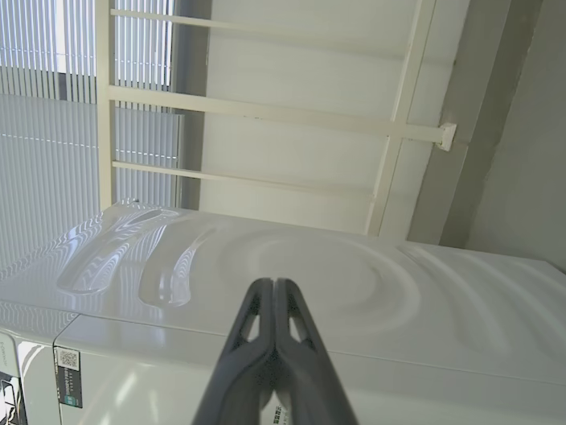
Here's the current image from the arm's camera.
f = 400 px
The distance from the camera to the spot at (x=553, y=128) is 31.1 in.
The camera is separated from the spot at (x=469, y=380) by 14.1 in.
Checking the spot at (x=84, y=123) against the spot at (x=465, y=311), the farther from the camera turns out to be the spot at (x=84, y=123).
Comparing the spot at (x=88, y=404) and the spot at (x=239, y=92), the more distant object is the spot at (x=239, y=92).
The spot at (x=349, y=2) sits 41.6 in from the camera.
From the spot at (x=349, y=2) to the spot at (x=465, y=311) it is 34.6 in.
